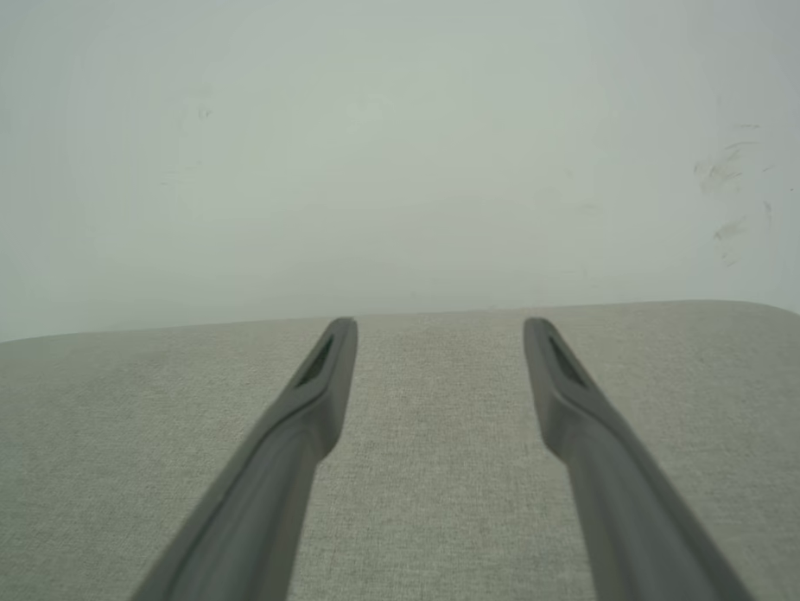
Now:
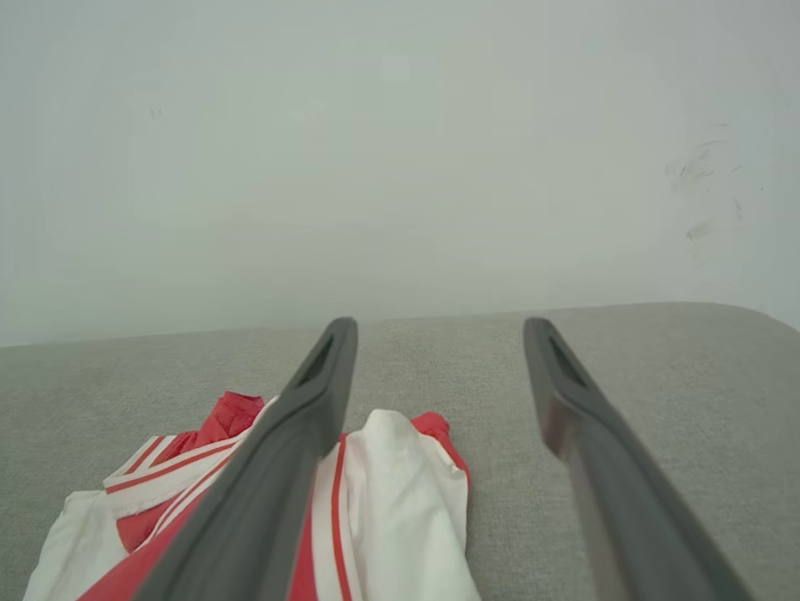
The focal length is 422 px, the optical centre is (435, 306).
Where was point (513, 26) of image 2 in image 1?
[545, 30]
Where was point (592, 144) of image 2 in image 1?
[621, 145]
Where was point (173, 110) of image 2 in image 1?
[219, 113]
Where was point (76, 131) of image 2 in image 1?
[128, 132]
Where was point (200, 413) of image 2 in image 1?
[252, 393]
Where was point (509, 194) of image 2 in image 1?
[538, 193]
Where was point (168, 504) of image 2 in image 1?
hidden
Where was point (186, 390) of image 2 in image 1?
[237, 373]
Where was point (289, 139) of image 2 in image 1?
[328, 140]
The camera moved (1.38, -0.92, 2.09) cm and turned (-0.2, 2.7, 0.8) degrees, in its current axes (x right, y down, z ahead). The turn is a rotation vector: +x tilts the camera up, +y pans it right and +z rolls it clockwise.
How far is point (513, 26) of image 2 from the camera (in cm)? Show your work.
Same point in image 1: (545, 30)
Lens distortion: small
Corrected for the turn = (545, 30) rotated by (0.2, -2.7, -0.8) degrees = (520, 30)
Parallax in x = 520 − 513 = 7 px, too small to triangulate
Estimated depth ≈ 51.6 cm
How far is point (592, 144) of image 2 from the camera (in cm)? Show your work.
Same point in image 1: (621, 145)
Lens distortion: small
Corrected for the turn = (621, 145) rotated by (0.2, -2.7, -0.8) degrees = (596, 144)
Parallax in x = 596 − 592 = 4 px, too small to triangulate
Estimated depth ≈ 56.6 cm
